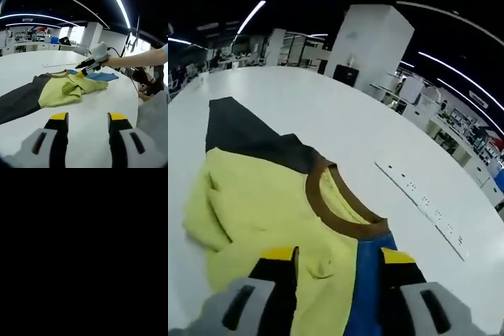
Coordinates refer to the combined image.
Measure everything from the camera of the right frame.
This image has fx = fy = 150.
The depth of the brown collar at (331, 210) is 17.5 centimetres.
Comparing pixel (444, 278) and pixel (368, 157), the smaller distance from the camera belongs to pixel (444, 278).
Comparing how far pixel (345, 260) and pixel (334, 125) are from the camera, the farther is pixel (334, 125).
The distance separating pixel (334, 125) and the brown collar at (331, 210) is roughly 25.7 centimetres.
A straight line from pixel (366, 270) to pixel (446, 273) would be 16.0 centimetres long.
Pixel (366, 270) has a depth from the camera of 12.9 centimetres.
The z-distance from the camera to pixel (446, 273) is 14.1 centimetres.
The camera is separated from pixel (431, 270) by 14.5 centimetres.
